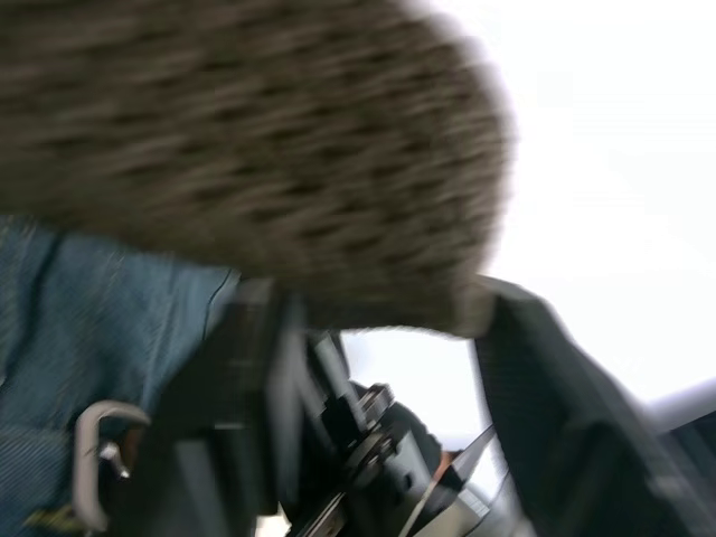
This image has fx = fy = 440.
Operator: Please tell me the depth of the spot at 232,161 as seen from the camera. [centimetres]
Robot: Somewhere near 6.4 cm.
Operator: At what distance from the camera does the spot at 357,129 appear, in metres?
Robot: Depth: 0.064 m.
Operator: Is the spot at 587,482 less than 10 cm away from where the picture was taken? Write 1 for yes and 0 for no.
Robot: 1
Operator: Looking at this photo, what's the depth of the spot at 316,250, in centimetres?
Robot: Close to 7.0 cm.
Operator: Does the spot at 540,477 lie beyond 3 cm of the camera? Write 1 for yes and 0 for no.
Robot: 1
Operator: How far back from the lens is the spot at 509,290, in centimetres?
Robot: 7.9 cm from the camera.
